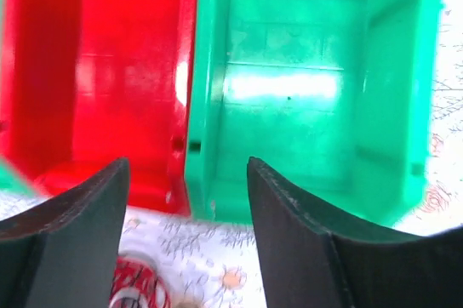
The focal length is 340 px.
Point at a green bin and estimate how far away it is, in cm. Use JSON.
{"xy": [320, 8], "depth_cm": 24.2}
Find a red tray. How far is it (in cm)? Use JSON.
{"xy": [97, 60], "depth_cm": 27.3}
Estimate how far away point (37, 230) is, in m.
0.070
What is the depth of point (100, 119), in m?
0.275
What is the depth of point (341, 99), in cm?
24.1
